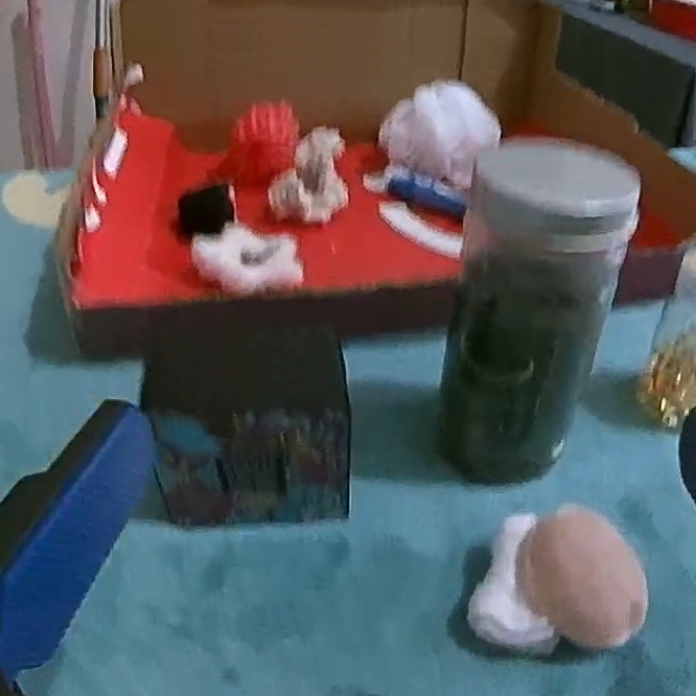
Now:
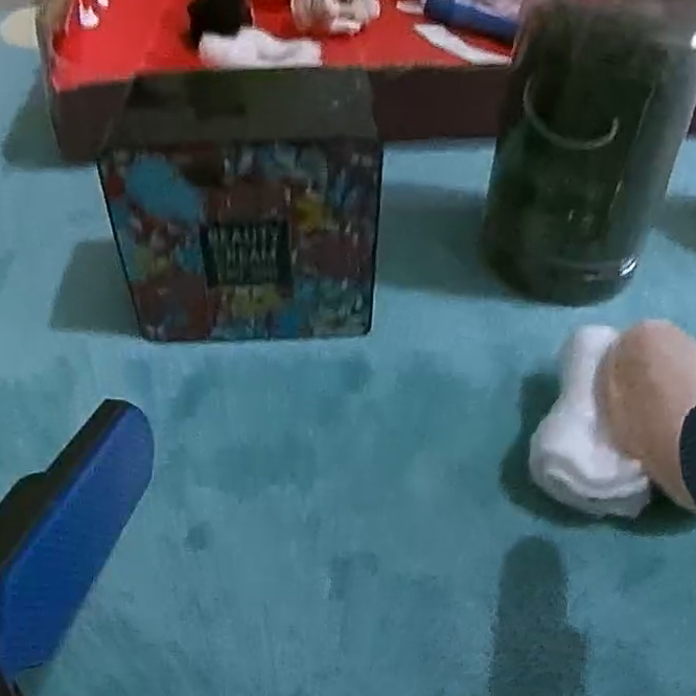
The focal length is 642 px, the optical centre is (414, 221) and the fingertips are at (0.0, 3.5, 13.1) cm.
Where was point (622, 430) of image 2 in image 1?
[533, 595]
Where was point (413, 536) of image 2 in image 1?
[387, 671]
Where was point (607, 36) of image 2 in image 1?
[525, 291]
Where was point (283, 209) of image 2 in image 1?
[279, 445]
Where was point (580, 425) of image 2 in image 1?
[504, 592]
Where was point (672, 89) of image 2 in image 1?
[581, 323]
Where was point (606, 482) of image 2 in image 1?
[523, 632]
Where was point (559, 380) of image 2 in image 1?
[491, 556]
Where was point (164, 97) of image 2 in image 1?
[178, 346]
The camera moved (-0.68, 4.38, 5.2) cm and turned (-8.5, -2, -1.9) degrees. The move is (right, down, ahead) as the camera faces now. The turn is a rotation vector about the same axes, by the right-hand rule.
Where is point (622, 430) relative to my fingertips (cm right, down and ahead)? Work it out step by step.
Match in image 1: (533, 595)
Lens distortion: large, but it mostly cancels out here
With the camera's turn undone = (533, 595) rotated by (8.5, 2, 1.9) degrees = (537, 482)
Parallax in x = 537 − 622 = -85 px
Pixels from centre = 537 − 414 = 123 px
Depth = (focal length × move right − pixels from centre × move ahead) / parallax = (642 × (-0.68) − 123 × 5.2) / (-85) = (-436.56 − 639.6) / (-85) = -1076.16 / (-85) = 12.7 cm
Right of the camera ≈ 4.4 cm
Down from the camera ≈ 4.4 cm
Offset = (right, down, depth) − fingertips = (4.4, 4.4, 12.7) − (0.0, 3.5, 13.1) = (4.4, 0.9, -0.4) cm
Between the fingers? maybe
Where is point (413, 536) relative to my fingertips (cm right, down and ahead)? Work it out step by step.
Match in image 1: (387, 671)
Lens distortion: too large to triangulate
Depth ≈ 13.3 cm
Right of the camera ≈ 0.0 cm
Down from the camera ≈ 7.1 cm
Offset = (right, down, depth) − fingertips = (0.0, 7.1, 13.3) − (0.0, 3.5, 13.1) = (0.0, 3.6, 0.2) cm
Between the fingers? no
